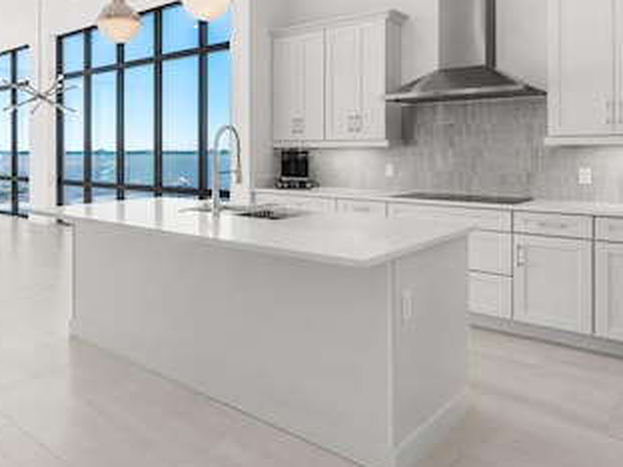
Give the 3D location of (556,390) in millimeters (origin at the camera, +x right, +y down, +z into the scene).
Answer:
(1219, 779, 3238)

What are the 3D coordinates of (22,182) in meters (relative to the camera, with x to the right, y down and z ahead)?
(-5.18, -0.90, 9.28)

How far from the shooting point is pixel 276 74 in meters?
5.21

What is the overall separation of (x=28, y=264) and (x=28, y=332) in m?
2.29

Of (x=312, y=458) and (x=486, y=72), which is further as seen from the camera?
(x=486, y=72)

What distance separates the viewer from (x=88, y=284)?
345 centimetres

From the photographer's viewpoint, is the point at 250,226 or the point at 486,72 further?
the point at 486,72

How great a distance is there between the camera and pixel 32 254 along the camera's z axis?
19.9 feet

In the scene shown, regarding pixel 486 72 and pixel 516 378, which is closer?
pixel 516 378

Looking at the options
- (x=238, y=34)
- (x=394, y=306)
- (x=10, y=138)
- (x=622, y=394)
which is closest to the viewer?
(x=394, y=306)

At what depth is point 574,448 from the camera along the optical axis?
8.72ft

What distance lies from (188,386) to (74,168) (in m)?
6.66

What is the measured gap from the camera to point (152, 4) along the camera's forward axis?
680cm

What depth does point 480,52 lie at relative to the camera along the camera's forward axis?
14.1ft

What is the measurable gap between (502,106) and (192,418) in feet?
10.6

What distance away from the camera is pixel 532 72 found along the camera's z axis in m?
4.36

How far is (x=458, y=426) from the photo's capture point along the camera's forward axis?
278 centimetres

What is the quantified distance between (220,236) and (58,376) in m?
1.40

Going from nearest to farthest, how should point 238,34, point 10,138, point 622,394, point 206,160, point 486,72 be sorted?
point 622,394
point 486,72
point 238,34
point 206,160
point 10,138

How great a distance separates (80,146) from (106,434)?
6901mm

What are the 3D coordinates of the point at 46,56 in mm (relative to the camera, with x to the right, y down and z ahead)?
(-4256, -2831, 8154)

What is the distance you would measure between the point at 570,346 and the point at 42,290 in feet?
13.0

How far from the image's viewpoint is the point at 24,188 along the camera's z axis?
9365 millimetres
